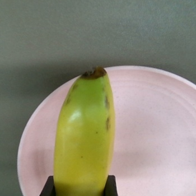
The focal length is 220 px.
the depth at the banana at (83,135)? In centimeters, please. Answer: 12.0cm.
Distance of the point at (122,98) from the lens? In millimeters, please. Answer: I'd estimate 194mm.
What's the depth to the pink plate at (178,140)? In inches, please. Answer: Looks like 7.9in.
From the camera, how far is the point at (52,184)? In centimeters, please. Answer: Maybe 14.1cm.
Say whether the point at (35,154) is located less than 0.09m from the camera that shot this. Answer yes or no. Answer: no
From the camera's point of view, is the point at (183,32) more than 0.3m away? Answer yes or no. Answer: no
